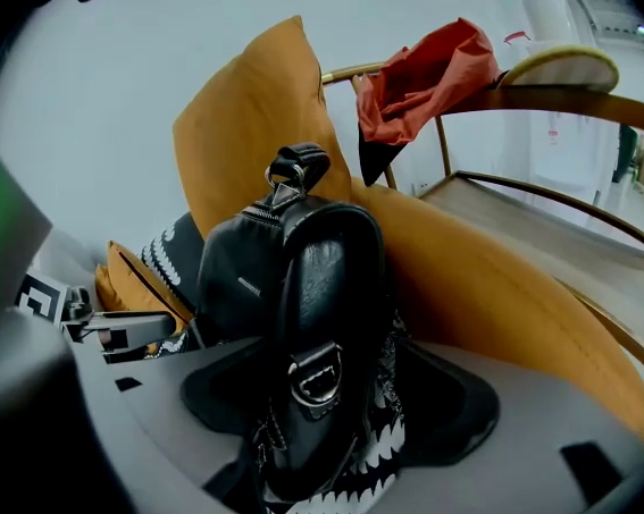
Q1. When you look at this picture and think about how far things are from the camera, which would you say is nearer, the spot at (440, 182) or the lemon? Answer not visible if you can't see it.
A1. not visible

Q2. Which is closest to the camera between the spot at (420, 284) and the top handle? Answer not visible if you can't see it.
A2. It looks like the top handle is nearer.

